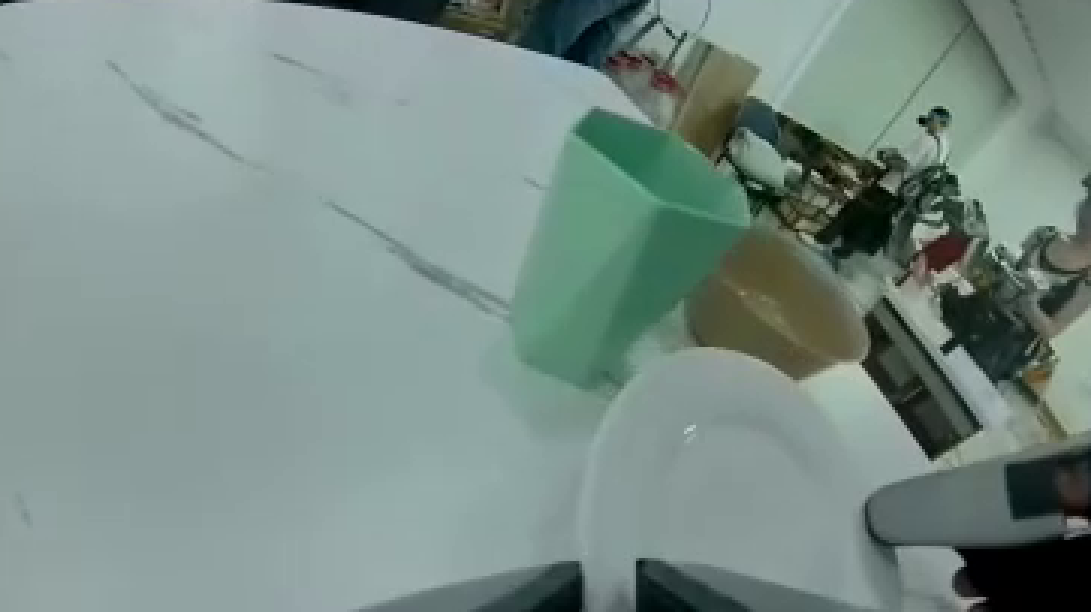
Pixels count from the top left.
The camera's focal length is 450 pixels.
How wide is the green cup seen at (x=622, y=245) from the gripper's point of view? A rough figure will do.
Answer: Roughly 6 cm.
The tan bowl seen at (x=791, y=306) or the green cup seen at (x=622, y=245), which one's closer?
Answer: The green cup.
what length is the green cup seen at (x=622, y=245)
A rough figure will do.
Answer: Roughly 11 cm.
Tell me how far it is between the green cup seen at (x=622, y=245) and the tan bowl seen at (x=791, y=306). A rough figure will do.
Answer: Roughly 19 cm.
